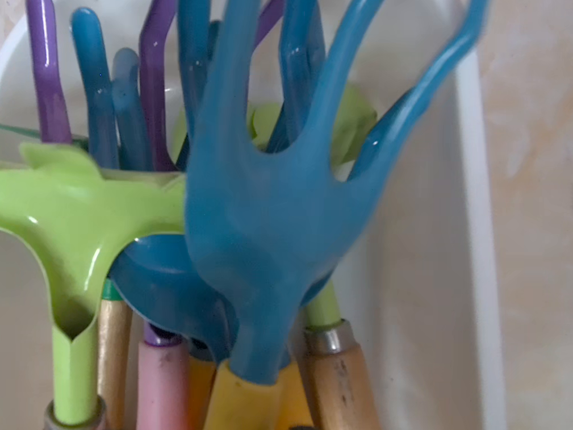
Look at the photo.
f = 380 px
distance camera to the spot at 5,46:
13.3 cm
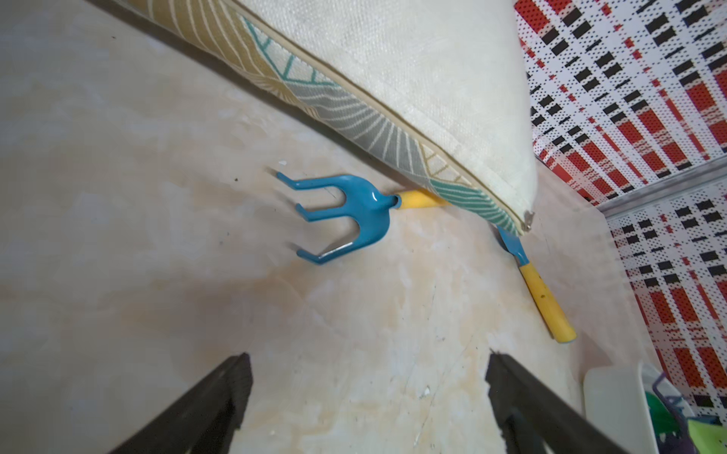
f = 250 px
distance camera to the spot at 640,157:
60.3 cm
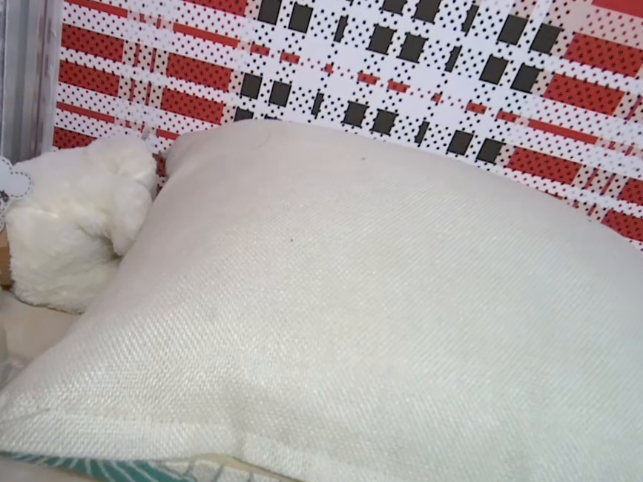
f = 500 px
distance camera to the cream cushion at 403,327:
21.6 cm
